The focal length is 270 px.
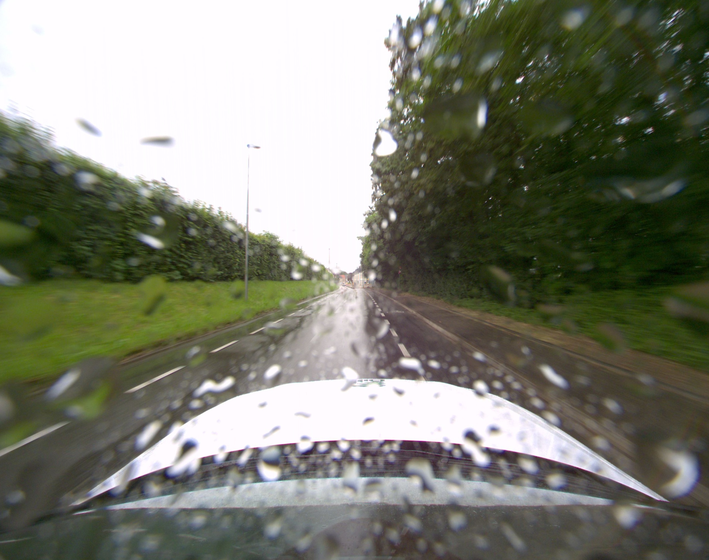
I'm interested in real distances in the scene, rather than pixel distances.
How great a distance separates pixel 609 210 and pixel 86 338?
10671 mm

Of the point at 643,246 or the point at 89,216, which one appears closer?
the point at 643,246

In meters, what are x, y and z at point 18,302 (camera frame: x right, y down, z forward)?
(-6.73, 0.47, 5.23)

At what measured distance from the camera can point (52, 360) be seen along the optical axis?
4.35 metres

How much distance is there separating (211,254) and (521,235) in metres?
14.2

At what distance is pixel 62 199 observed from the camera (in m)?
7.03

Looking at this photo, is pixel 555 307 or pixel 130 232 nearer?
pixel 555 307

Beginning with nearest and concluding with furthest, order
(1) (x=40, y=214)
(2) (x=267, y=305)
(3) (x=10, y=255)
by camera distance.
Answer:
(3) (x=10, y=255) → (1) (x=40, y=214) → (2) (x=267, y=305)

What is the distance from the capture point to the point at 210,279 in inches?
551

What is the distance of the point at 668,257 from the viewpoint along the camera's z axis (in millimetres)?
4921

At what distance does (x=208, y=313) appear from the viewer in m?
9.22

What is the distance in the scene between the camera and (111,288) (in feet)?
25.6

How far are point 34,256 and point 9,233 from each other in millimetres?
639

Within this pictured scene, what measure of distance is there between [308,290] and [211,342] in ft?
65.6

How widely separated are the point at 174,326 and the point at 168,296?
2.22m

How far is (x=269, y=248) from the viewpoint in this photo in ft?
74.8

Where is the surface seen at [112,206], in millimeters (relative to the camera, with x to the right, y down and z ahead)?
(-7788, -2247, 8351)

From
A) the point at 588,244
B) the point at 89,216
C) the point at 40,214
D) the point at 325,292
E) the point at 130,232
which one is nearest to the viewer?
the point at 588,244

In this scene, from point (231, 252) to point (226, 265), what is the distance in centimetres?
95

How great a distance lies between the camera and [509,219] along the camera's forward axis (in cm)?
768

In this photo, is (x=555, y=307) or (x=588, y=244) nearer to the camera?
(x=588, y=244)

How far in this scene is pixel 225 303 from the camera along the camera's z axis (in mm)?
11221

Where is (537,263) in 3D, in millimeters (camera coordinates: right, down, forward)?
(4505, -382, 6706)
